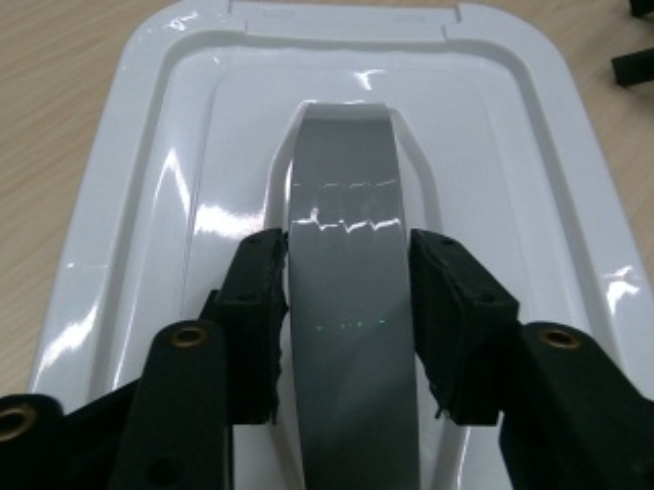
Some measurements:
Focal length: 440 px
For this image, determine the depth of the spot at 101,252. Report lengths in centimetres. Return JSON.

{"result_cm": 10.8}

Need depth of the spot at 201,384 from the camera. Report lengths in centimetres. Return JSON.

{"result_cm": 5.9}

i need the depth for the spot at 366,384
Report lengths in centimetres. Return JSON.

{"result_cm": 8.8}

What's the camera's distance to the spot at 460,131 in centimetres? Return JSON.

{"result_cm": 16.3}

